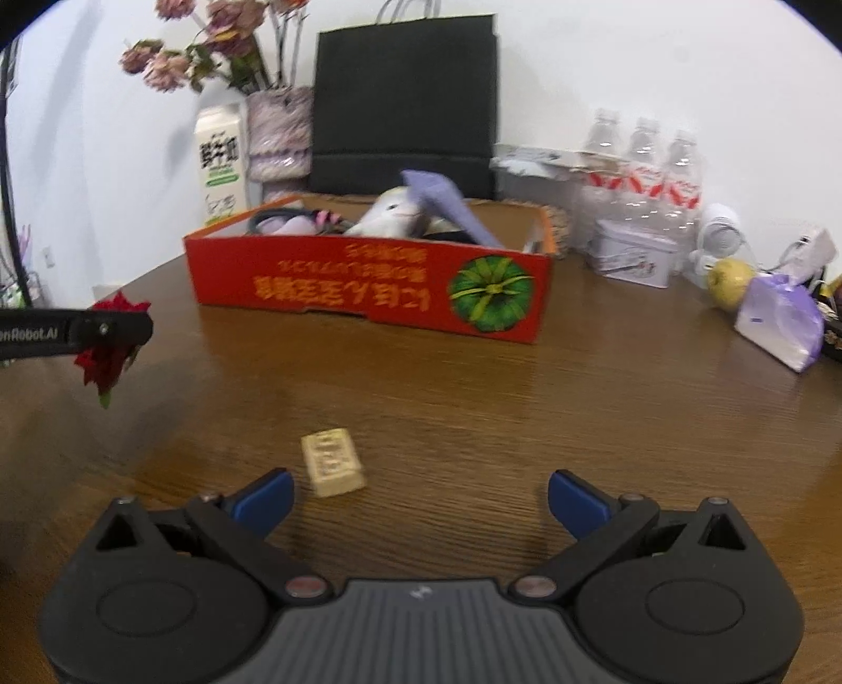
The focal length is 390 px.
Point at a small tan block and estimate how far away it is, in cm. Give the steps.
Position in the image: (334, 469)
Edges: (307, 469), (357, 456)
Size in the image = √((357 - 307)² + (469 - 456)²) = 52 px
True size ≈ 2.3 cm
Depth = focal length · true size / size in the image = 390 · 2.3 / 52 = 17.2 cm
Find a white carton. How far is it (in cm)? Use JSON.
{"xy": [220, 139], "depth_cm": 44.2}
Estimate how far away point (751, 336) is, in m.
0.313
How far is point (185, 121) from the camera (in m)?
0.574
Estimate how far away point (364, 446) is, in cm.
19.5
